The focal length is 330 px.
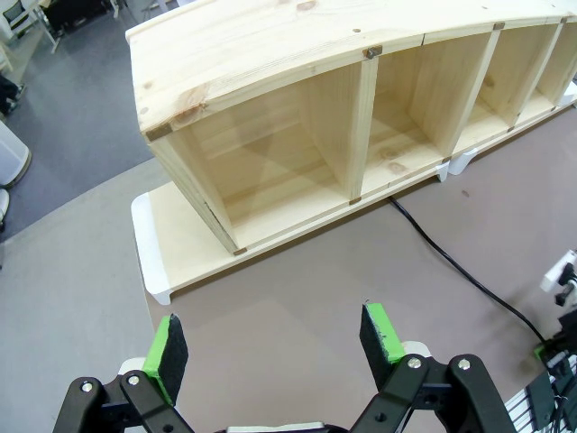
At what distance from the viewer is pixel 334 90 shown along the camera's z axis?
1.224ft

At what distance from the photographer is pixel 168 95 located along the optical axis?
249mm

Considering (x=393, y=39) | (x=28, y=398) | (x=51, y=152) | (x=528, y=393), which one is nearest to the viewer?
(x=393, y=39)

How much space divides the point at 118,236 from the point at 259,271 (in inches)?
39.66

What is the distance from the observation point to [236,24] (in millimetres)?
283

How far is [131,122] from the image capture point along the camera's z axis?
62.63 inches

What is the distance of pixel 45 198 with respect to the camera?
1.448 m

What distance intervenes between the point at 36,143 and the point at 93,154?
2.077 feet

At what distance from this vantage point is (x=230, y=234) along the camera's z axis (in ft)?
1.422

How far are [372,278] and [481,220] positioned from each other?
23.6 centimetres

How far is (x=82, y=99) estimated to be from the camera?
70.11 inches

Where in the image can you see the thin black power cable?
(460, 267)

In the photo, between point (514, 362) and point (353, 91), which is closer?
point (353, 91)

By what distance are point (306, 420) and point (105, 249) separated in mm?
1177

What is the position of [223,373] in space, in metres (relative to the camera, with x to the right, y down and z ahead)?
(-0.089, 0.227, 0.458)

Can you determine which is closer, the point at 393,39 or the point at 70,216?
the point at 393,39

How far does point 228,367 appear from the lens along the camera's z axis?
46.1 centimetres

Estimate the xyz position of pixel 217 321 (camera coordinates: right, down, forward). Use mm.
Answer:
(-101, 154, 494)
